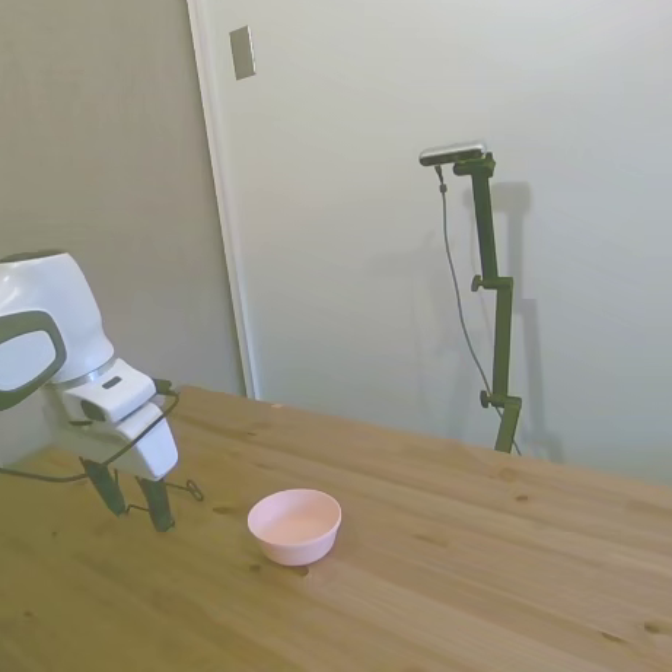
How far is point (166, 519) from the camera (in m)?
0.675
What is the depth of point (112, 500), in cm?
72.2
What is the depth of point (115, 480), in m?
0.725
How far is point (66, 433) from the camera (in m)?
0.693
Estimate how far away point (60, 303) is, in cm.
57.2
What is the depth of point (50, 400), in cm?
61.5
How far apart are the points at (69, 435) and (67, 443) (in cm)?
2.0
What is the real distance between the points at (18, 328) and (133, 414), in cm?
14.4
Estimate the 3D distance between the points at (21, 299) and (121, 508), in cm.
32.3
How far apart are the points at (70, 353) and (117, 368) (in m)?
0.059
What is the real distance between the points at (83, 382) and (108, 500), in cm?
20.3
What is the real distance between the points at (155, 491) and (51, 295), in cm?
25.0
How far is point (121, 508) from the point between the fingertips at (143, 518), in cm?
4.1
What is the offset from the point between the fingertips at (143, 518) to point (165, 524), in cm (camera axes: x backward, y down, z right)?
3.5, -0.5, 3.4
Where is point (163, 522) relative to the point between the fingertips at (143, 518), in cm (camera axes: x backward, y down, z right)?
3.8, -0.8, 3.2
